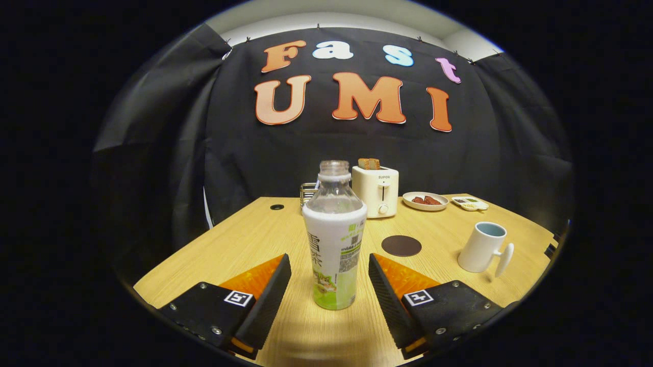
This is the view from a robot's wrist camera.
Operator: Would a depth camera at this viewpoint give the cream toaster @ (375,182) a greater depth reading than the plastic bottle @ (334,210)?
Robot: Yes
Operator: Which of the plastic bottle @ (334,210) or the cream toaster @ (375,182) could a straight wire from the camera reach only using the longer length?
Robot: The cream toaster
